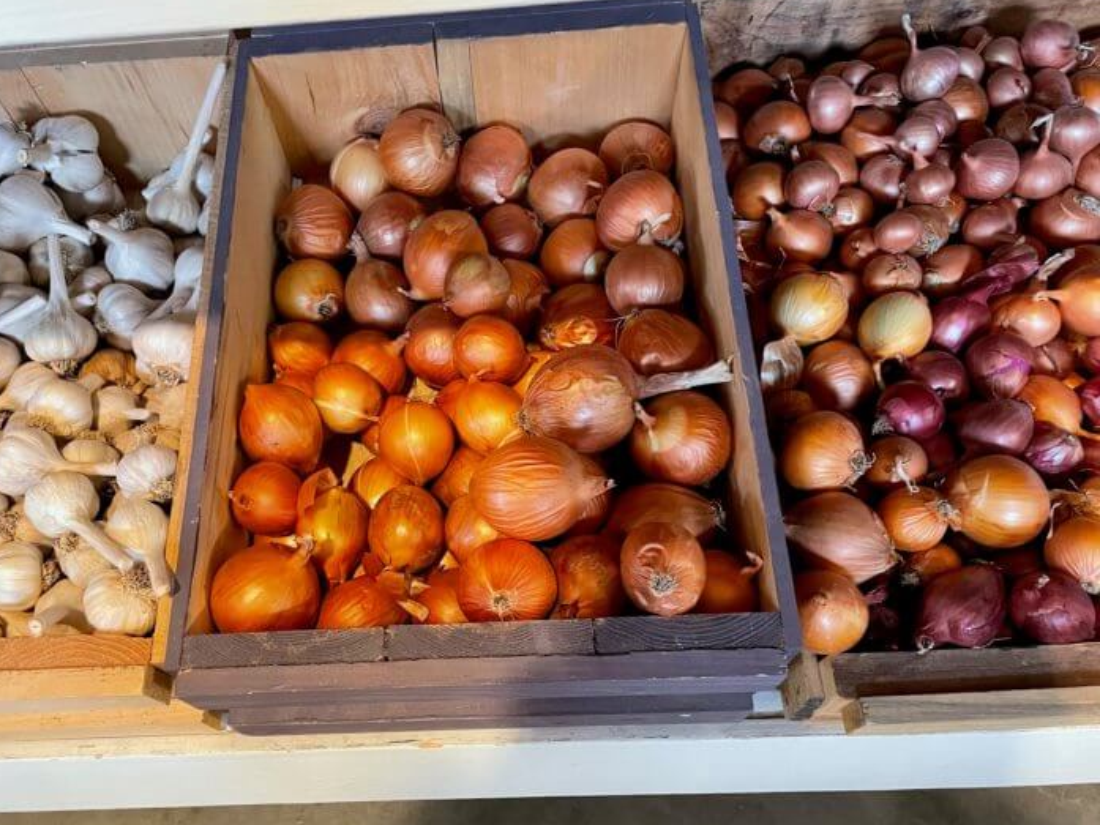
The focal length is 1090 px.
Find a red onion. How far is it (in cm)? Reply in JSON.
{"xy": [961, 608], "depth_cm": 77.5}
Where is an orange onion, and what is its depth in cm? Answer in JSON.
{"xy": [535, 488], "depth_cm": 72.3}
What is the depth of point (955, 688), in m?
0.760
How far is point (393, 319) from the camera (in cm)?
91.3
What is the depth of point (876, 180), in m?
0.950
